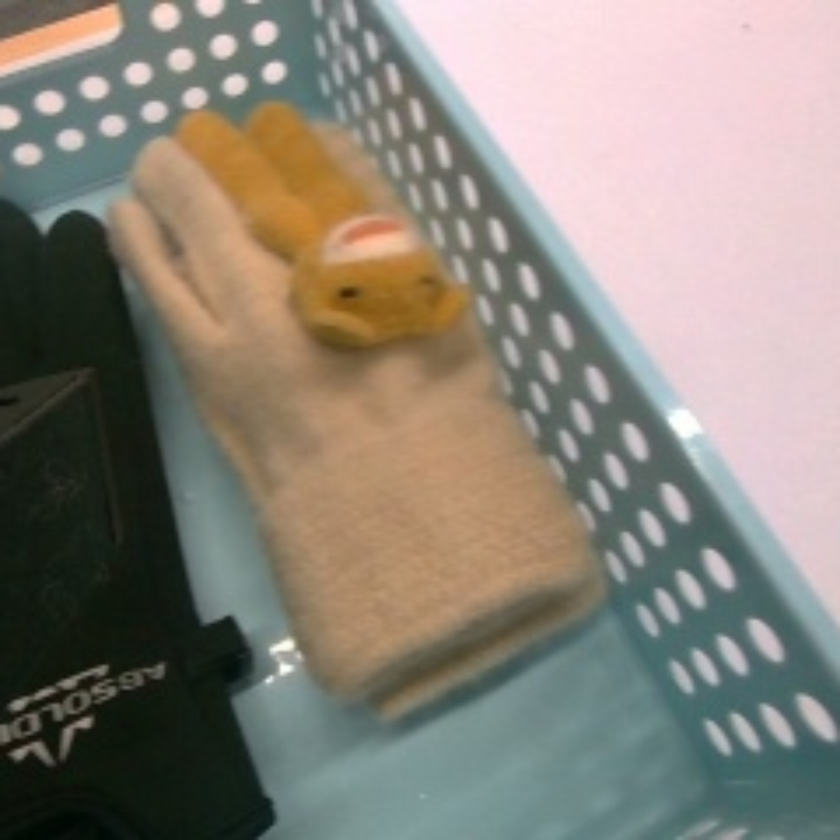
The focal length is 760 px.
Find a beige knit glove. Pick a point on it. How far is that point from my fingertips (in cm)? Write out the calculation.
Where the fingertips would meet: pixel (502, 433), depth ~ 11.2 cm
Beige knit glove: pixel (425, 540), depth ~ 17.4 cm
Ahead = object depth - fingertip depth = 17.4 - 11.2 = 6.2 cm
Right of the fingertips ~ -1.2 cm
Down from the fingertips ~ 2.6 cm
Distance = sqrt(ahead**2 + right**2 + down**2) = sqrt(6.2**2 + (-1.2)**2 + 2.6**2) = 6.8 cm
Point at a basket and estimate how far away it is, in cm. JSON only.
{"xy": [698, 726], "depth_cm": 18.3}
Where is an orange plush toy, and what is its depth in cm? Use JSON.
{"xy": [376, 292], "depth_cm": 18.2}
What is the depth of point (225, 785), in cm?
16.7
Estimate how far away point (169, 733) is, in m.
0.167
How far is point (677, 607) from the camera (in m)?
0.170
